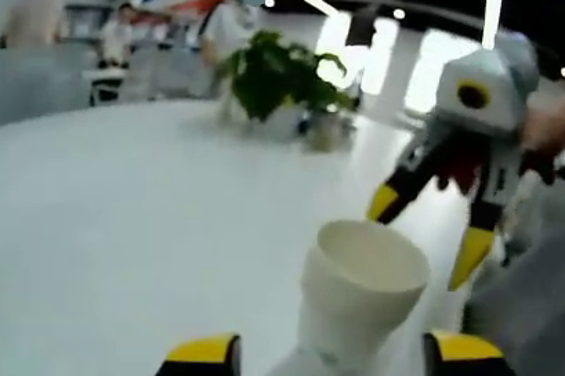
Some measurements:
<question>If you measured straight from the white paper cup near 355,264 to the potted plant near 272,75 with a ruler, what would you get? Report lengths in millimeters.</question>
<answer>631 millimeters</answer>
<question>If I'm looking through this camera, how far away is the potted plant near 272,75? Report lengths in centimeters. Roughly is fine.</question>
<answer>68 centimeters</answer>
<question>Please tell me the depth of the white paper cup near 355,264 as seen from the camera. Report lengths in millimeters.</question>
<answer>196 millimeters</answer>
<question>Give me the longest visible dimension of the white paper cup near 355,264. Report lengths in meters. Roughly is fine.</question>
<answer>0.10 meters</answer>
